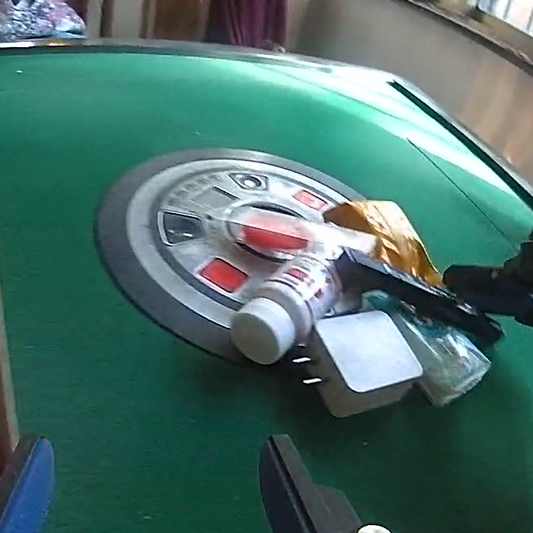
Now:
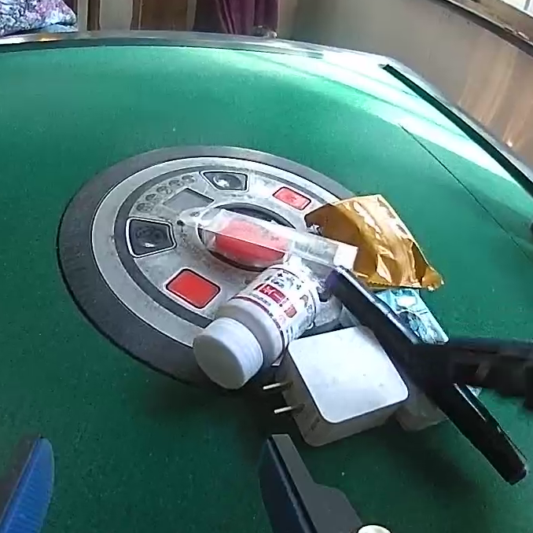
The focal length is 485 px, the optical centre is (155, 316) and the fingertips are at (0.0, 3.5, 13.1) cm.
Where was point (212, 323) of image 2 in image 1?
[247, 303]
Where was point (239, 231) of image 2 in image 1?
[266, 223]
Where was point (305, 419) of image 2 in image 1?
[331, 391]
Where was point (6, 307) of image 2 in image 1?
[49, 286]
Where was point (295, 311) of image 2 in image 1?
[322, 293]
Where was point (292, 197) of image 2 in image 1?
[309, 199]
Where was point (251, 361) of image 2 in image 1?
[285, 335]
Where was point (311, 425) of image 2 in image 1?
[336, 397]
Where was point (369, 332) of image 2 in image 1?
[385, 316]
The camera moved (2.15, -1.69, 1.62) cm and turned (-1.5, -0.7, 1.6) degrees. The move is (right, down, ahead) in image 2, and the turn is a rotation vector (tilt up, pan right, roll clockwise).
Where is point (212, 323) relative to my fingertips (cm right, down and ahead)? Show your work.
In image 1: (247, 303)
Lens distortion: small
Without the rotation = (247, 303) rotated by (1.5, 0.7, -1.6) degrees = (253, 288)
Shift in x = 253 − 212 = 41 px
Pixels from centre = 253 − 155 = 98 px
Depth = (focal length × move right − pixels from centre × move ahead) / shift = (485 × 2.15 − 98 × 1.62) / 41 = (1042.75 − 158.76) / 41 = 883.99 / 41 = 21.6 cm
Right of the camera = (x − centre x) × depth / focal length = (212 − 155) × 21.6 / 485 = 2.5 cm
Down from the camera = (y − centre y) × depth / focal length = (323 − 316) × 21.6 / 485 = 0.3 cm
From the fingertips = (right, down, depth) − fingertips = (2.5, 0.3, 21.6) − (0.0, 3.5, 13.1) = (2.5, -3.2, 8.5) cm
If I closed now, would that point be between the fingertips? no
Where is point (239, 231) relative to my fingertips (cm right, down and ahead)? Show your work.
In image 1: (266, 223)
Lens distortion: small
Without the rotation = (266, 223) rotated by (1.5, 0.7, -1.6) degrees = (270, 206)
Shift in x = 270 − 239 = 31 px
Pixels from centre = 270 − 155 = 115 px
Depth = (focal length × move right − pixels from centre × move ahead) / shift = (485 × 2.15 − 115 × 1.62) / 31 = (1042.75 − 186.3) / 31 = 856.45 / 31 = 27.6 cm
Right of the camera = (x − centre x) × depth / focal length = (239 − 155) × 27.6 / 485 = 4.8 cm
Down from the camera = (y − centre y) × depth / focal length = (231 − 316) × 27.6 / 485 = -4.8 cm
From the fingertips = (right, down, depth) − fingertips = (4.8, -4.8, 27.6) − (0.0, 3.5, 13.1) = (4.8, -8.3, 14.5) cm
If I closed now, would that point be between the fingertips? no
